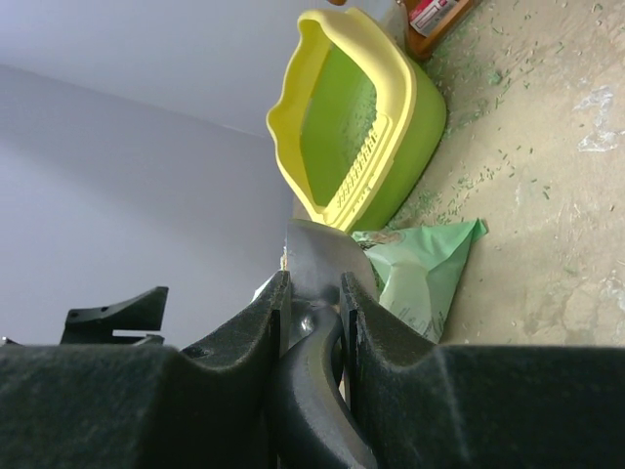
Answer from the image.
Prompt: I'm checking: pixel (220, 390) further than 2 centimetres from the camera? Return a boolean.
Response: True

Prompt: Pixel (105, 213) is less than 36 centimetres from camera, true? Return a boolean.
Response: False

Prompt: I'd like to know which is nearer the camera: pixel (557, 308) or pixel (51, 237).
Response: Pixel (557, 308).

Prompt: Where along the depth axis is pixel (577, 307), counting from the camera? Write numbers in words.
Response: Thirty-one centimetres.

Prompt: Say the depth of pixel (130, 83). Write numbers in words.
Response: Ninety-four centimetres.

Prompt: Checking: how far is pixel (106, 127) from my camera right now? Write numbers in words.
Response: Ninety-five centimetres.

